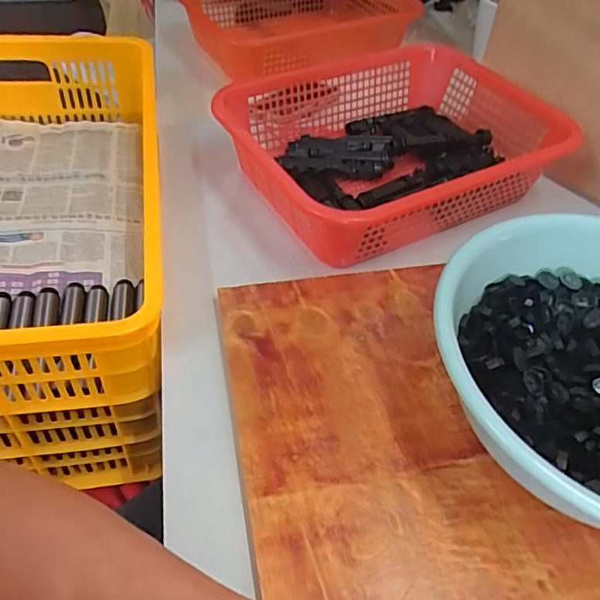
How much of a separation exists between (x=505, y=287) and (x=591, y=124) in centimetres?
32.9

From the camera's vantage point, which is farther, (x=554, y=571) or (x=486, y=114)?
(x=486, y=114)

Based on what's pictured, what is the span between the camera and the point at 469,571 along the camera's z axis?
386 millimetres

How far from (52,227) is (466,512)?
60.8 centimetres

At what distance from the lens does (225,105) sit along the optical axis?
2.180ft

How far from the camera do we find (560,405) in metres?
0.456

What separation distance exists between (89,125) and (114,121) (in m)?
0.042

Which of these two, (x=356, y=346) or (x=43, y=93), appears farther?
(x=43, y=93)

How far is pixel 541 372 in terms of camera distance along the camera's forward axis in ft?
1.545

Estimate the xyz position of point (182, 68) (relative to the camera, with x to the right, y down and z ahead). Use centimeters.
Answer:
(-21.9, -43.4, 100.8)

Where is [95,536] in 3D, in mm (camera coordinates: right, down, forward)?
(-117, 136, 309)

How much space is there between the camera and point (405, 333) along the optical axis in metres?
0.527

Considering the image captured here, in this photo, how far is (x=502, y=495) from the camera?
1.391 ft

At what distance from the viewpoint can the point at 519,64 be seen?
70.4 cm

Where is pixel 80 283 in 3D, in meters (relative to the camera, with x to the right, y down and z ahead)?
(-0.268, -0.020, 0.655)

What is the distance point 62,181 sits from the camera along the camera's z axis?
0.792 metres

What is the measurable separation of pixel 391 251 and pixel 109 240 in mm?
377

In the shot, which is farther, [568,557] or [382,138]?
[382,138]

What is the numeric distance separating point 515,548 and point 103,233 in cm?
60.1

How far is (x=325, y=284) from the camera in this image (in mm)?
566

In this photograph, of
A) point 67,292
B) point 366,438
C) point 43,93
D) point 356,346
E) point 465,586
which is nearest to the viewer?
point 465,586

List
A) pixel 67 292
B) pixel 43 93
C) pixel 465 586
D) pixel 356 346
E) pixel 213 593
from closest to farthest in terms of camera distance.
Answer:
pixel 213 593, pixel 465 586, pixel 356 346, pixel 67 292, pixel 43 93

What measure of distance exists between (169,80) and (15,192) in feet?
1.222
